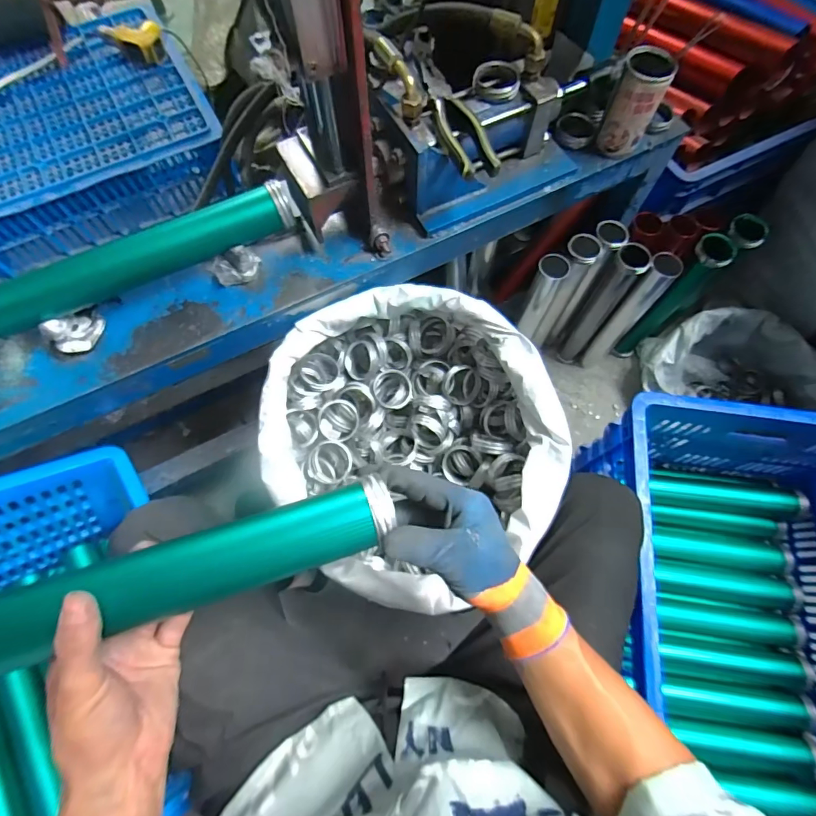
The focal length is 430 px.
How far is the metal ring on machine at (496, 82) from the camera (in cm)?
57.6
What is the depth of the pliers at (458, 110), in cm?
54.7
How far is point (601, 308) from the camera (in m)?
0.927
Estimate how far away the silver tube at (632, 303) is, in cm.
94.8
